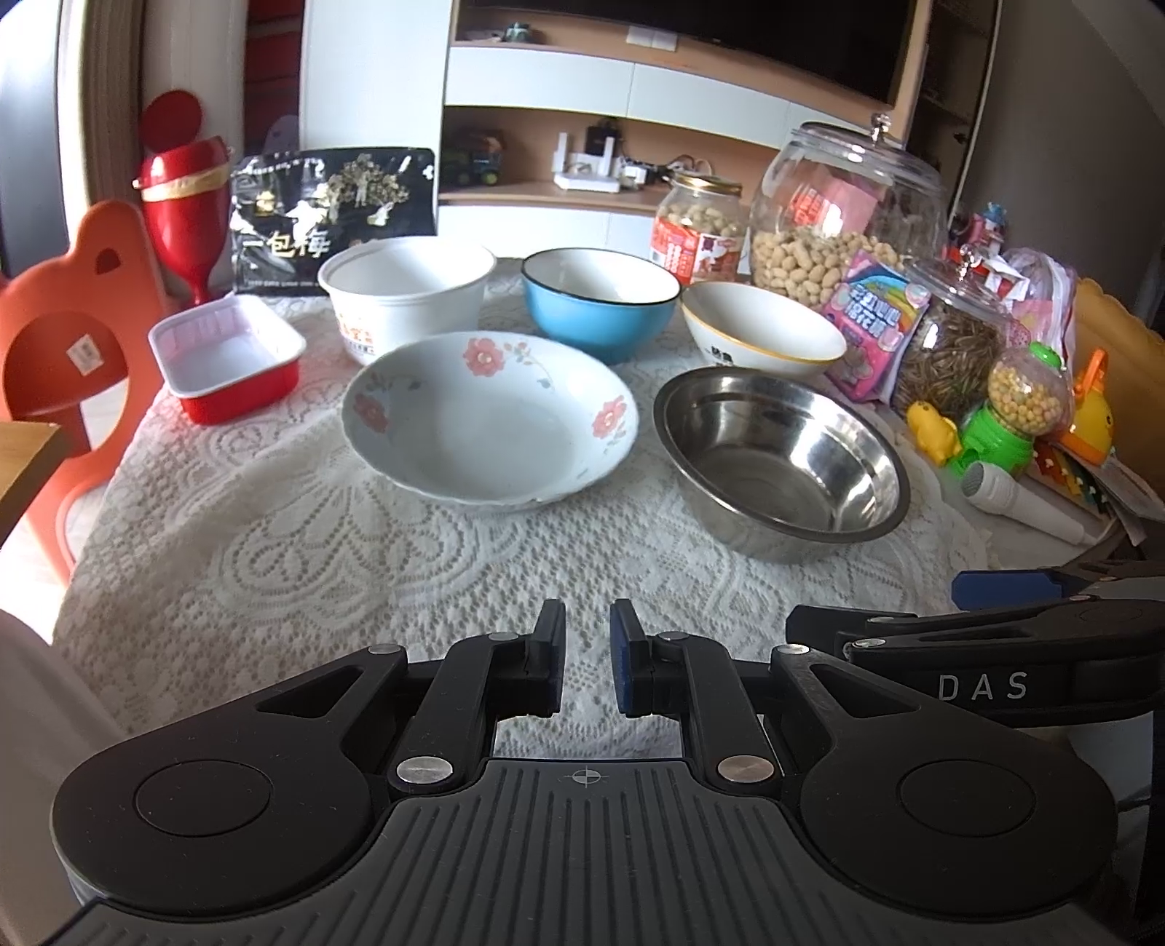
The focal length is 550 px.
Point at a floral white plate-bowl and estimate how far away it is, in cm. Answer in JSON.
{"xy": [488, 415], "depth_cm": 38.9}
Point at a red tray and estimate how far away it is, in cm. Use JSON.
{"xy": [226, 358], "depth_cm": 41.3}
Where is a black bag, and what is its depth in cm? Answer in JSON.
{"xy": [332, 217], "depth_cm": 47.8}
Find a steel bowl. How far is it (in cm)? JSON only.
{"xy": [783, 462], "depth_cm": 38.7}
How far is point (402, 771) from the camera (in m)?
0.059
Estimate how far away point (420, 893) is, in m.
0.039
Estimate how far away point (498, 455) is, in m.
0.359
